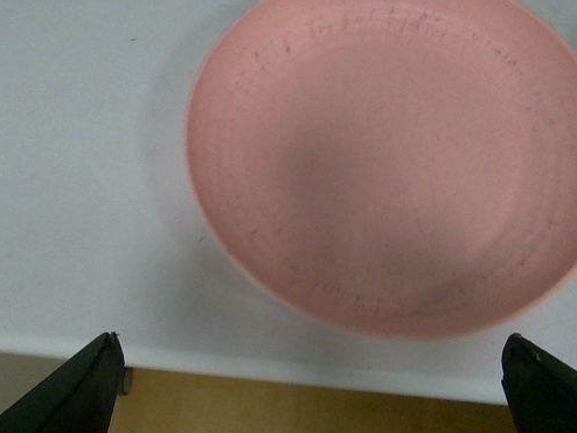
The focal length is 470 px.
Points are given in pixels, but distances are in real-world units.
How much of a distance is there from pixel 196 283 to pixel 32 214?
4.21 inches

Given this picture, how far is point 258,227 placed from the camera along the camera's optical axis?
0.827 ft

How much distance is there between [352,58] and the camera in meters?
0.299

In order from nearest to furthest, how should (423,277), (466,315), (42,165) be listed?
(466,315), (423,277), (42,165)

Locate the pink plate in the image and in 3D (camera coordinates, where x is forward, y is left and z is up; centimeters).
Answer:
(400, 145), at (28.0, -6.5, 4.1)

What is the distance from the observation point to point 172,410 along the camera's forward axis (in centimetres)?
91.8

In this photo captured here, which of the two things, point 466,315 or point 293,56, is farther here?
point 293,56

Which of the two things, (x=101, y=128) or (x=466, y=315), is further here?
(x=101, y=128)

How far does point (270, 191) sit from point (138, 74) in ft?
0.399

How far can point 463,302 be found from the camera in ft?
0.780

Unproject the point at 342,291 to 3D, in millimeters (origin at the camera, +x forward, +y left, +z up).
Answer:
(243, -28, -39)

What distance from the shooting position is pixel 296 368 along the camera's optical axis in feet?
0.768

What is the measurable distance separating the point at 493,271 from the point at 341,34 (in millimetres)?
170

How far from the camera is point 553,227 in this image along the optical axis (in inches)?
9.84

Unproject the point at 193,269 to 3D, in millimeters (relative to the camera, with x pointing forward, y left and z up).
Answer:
(252, 52, -29)

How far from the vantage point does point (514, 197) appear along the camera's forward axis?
0.270 metres

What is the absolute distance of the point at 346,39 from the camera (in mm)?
302

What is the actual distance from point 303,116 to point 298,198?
0.180 feet
